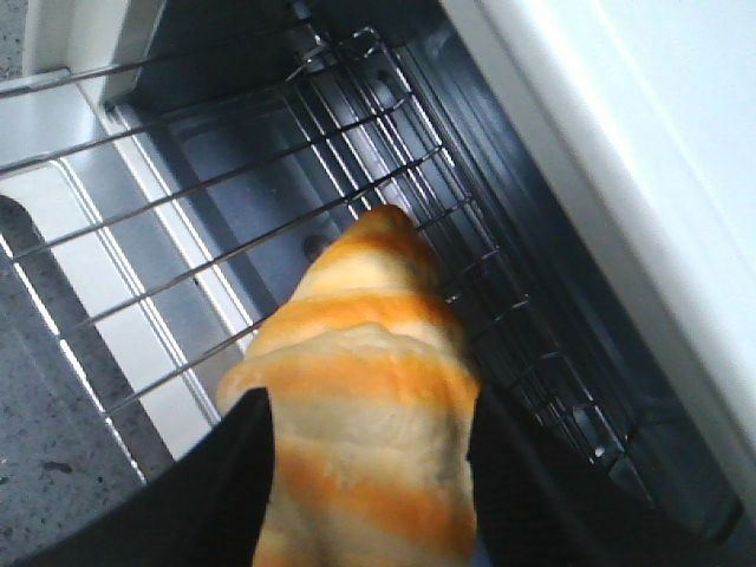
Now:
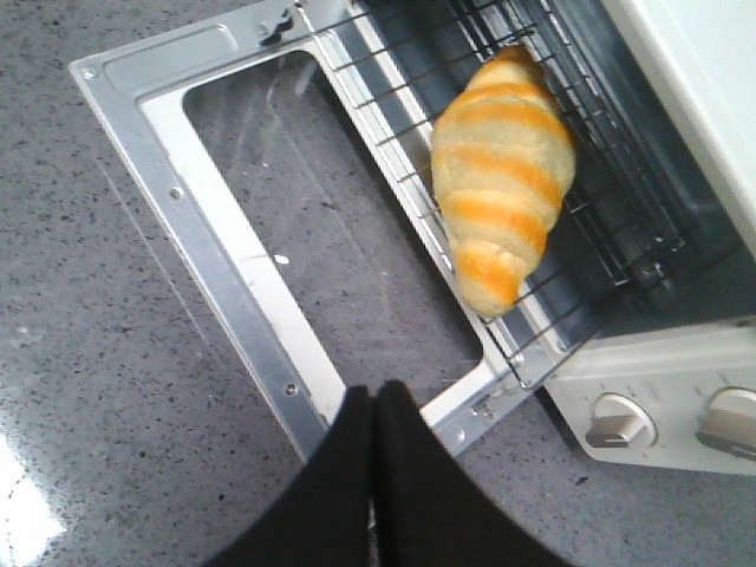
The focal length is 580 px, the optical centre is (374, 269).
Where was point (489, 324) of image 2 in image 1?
out of view
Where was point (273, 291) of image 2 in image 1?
out of view
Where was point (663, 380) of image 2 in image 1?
out of view
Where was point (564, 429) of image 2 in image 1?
out of view
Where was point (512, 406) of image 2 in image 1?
out of view
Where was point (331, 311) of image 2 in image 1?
out of view
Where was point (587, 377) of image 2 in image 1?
out of view
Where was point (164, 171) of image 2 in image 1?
out of view
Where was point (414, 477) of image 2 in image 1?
on the gripper
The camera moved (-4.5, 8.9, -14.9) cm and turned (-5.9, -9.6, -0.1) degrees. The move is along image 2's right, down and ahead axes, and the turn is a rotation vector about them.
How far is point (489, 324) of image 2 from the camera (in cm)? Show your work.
Same point in image 1: out of view, so can't triangulate
Depth by eye ≈ 36.0 cm
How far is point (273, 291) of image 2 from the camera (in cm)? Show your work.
Same point in image 1: out of view, so can't triangulate
Depth by eye ≈ 31.5 cm
